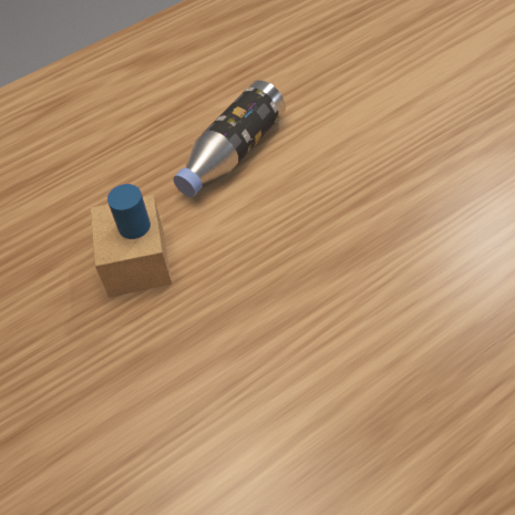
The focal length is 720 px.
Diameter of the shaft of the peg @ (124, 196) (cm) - 3 cm
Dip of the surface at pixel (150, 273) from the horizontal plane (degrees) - 90°
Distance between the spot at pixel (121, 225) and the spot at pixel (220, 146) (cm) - 16 cm
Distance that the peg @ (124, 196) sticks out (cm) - 4 cm
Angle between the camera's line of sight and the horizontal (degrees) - 53°
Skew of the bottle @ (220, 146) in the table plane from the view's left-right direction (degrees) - 55°
